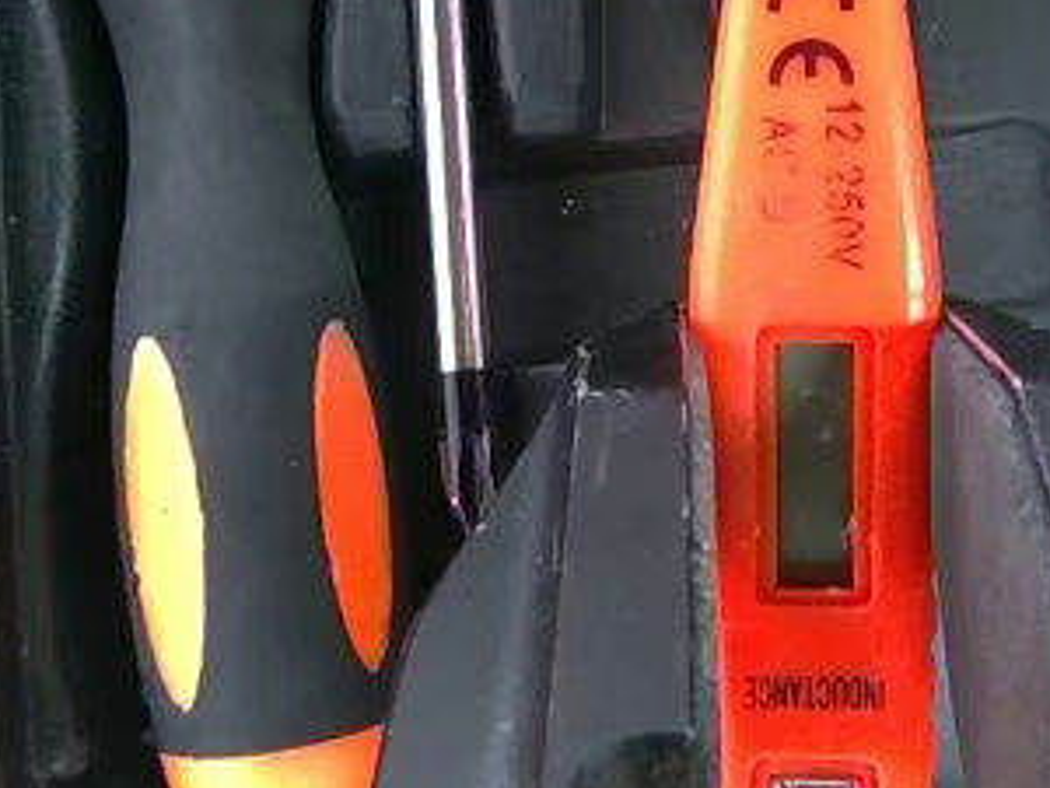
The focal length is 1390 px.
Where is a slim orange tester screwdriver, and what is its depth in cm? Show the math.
Pixel: (803, 131)
Endpoints: (687, 313), (943, 313)
Apparent size = 943 - 687 = 256 px
Physical size ≈ 1.7 cm
Depth = focal length * physical size / apparent size = 1390 * 1.7 / 256 = 9.2 cm
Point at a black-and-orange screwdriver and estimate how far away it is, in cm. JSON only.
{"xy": [250, 446], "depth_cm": 11.7}
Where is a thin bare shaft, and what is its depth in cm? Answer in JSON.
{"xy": [428, 26], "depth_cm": 12.7}
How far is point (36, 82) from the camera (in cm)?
12.2
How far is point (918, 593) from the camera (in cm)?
9.3
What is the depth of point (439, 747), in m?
0.060
